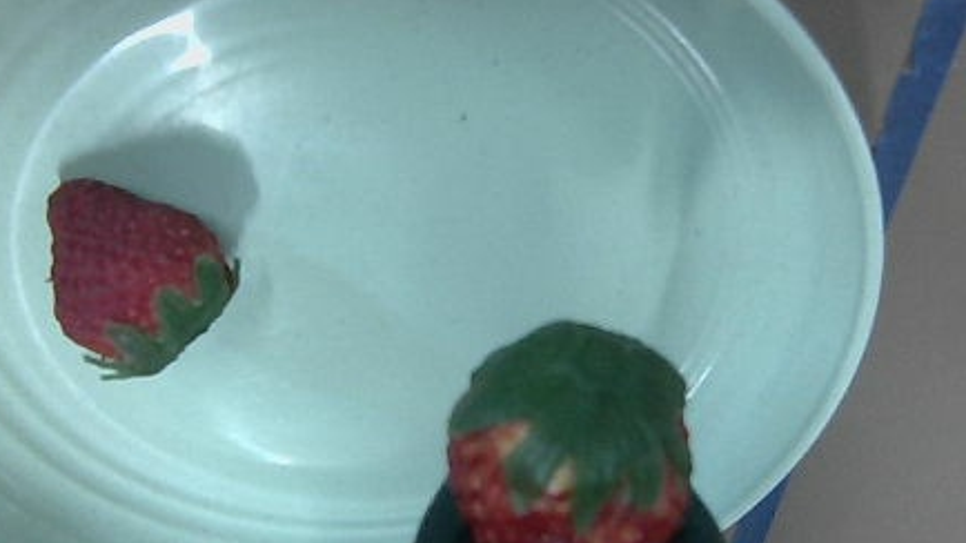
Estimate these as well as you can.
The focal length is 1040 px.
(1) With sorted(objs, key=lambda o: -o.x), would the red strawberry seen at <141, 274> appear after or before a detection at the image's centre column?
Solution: after
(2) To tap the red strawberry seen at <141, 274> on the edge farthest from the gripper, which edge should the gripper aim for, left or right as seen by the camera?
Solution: left
